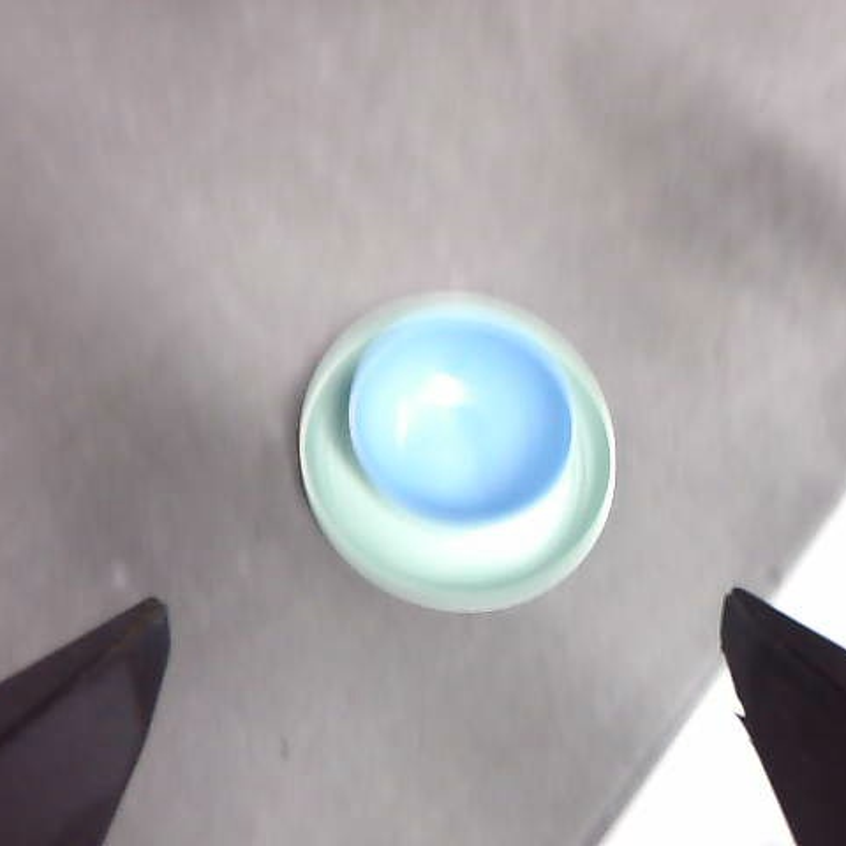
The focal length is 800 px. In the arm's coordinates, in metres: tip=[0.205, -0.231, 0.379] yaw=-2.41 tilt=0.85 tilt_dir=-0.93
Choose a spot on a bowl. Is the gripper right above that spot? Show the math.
Bowl: at (457, 415)
Going straight down, the gripper lands at: (386, 787)
Offset right in the picture ≈ 0.040 m
Offset up in the picture ≈ 0.226 m
Picture right, in the arm's axes = (cos(yaw), sin(yaw)) = (cos(-2.41), sin(-2.41)) = (-0.744, -0.668)
Picture up, in the arm's axes = (-sin(yaw), cos(yaw)) = (0.668, -0.744)
Move = offset right × picture right + offset up × picture up = 0.040 × (-0.744, -0.668) + 0.226 × (0.668, -0.744) = (0.121, -0.195) m
Goal = tip + move = (0.205, -0.231) + (0.121, -0.195) = (0.326, -0.426) m
Length of the move = √(0.121² + (-0.195)²) = 0.229 m
Lined up (within 0.02 m)? 0.229 ≥ 0.02, so no
